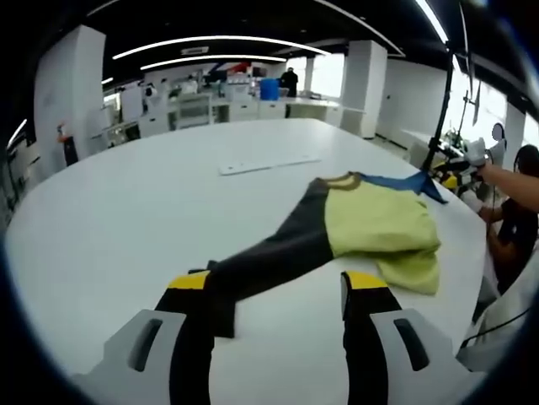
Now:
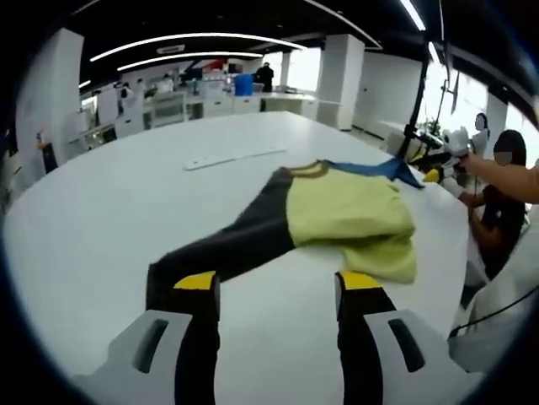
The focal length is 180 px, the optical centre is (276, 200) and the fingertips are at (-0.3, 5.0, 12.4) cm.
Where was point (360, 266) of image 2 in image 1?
[392, 278]
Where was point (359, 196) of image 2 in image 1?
[390, 210]
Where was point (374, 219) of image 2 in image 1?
[406, 235]
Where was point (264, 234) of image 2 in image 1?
[307, 246]
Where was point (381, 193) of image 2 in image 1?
[410, 209]
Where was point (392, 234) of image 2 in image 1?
[420, 249]
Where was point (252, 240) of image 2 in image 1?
[297, 251]
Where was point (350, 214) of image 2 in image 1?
[384, 229]
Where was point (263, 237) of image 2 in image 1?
[307, 248]
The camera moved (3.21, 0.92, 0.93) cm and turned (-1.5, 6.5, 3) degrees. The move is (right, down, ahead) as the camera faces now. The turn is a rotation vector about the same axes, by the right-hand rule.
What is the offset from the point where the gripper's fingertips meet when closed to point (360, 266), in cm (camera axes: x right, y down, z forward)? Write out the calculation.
Same point in image 1: (392, 278)
Lens distortion: too large to triangulate
Depth ~ 20.0 cm
Right of the camera ~ 10.7 cm
Down from the camera ~ 8.3 cm
From the fingertips = (right, down, depth) - fingertips = (10.7, 8.3, 20.0) - (-0.3, 5.0, 12.4) = (11.0, 3.3, 7.6) cm
Between the fingers? no
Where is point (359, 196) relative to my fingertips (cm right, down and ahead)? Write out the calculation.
Same point in image 1: (390, 210)
Lens distortion: too large to triangulate
Depth ~ 31.3 cm
Right of the camera ~ 15.6 cm
Down from the camera ~ -0.9 cm
From the fingertips = (right, down, depth) - fingertips = (15.6, -0.9, 31.3) - (-0.3, 5.0, 12.4) = (15.9, -5.9, 18.9) cm
Between the fingers? no
